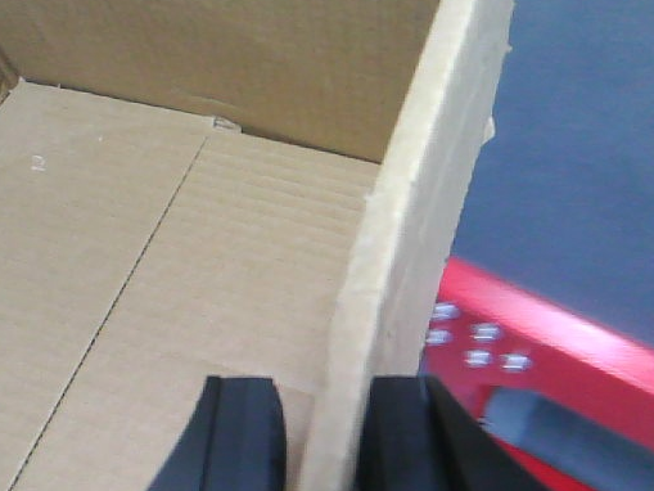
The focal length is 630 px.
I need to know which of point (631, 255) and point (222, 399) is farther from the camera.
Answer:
Point (631, 255)
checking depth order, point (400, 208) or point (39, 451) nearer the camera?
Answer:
Point (400, 208)
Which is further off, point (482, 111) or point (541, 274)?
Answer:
Point (541, 274)
